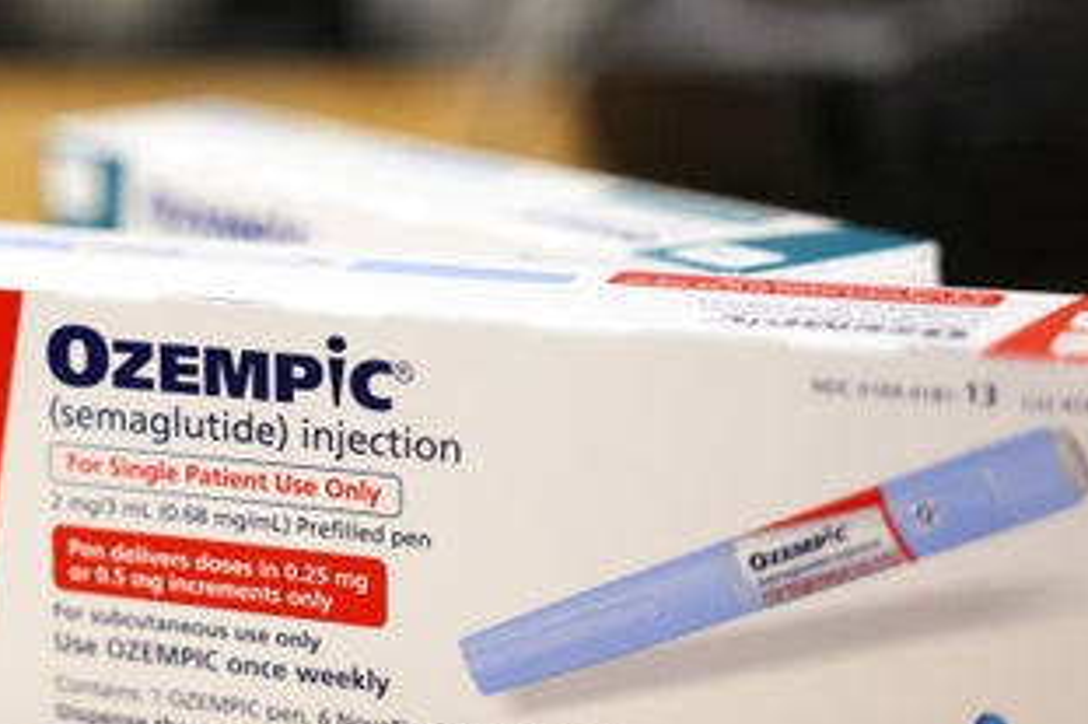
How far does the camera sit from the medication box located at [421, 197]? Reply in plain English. Somewhere near 23.8 in.
